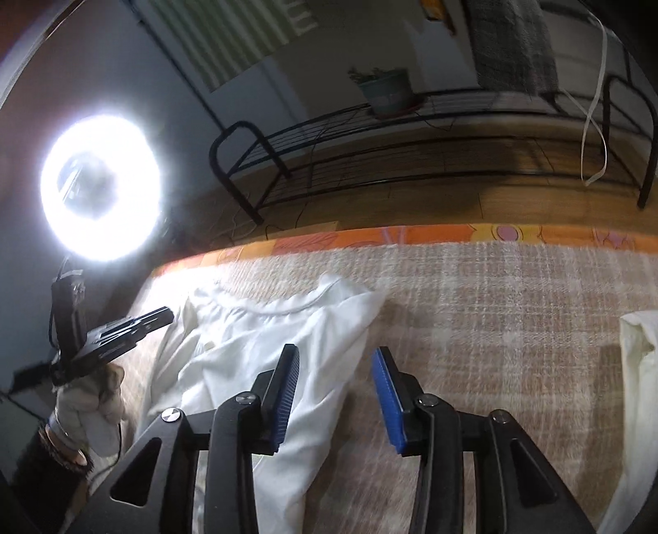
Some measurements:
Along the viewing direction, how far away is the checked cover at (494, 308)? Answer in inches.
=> around 5.0 in
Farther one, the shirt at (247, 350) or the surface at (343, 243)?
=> the surface at (343, 243)
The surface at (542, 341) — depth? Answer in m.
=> around 0.103 m
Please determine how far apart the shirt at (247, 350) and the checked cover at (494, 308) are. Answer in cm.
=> around 17.3 cm
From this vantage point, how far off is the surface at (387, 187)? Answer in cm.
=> around 73.2 cm
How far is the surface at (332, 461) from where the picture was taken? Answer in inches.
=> around 4.8 in
